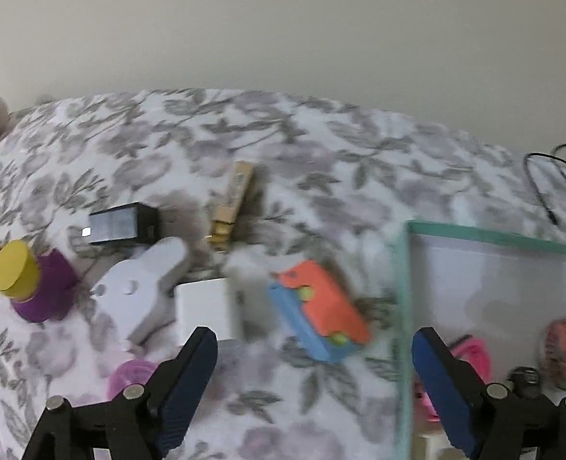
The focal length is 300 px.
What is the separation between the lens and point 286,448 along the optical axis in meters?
0.152

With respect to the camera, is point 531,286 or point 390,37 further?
point 390,37

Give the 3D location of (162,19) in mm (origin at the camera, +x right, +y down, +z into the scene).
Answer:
(-169, -286, 306)

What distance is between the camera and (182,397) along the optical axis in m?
0.076

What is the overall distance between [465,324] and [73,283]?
322mm

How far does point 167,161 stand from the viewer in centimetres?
28.1

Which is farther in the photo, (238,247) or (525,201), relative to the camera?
(525,201)

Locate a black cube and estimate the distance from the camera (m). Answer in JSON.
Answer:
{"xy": [121, 224], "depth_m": 0.196}

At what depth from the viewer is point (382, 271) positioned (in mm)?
216

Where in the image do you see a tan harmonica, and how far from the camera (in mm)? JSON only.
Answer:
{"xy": [231, 200], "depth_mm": 230}

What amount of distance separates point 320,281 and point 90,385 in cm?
19.3

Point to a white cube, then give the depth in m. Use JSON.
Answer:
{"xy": [204, 312], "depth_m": 0.177}

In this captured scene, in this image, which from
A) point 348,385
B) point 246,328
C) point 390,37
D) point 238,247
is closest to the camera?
point 348,385

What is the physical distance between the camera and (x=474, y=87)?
0.972ft

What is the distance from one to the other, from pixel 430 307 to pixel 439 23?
1.023 ft

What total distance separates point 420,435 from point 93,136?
44.8cm

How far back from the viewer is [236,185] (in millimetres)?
238

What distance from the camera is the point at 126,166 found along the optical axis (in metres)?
0.281

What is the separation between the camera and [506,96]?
0.287m

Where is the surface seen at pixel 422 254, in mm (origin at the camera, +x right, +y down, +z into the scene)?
(111, 19, 220)

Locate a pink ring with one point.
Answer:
[134, 375]
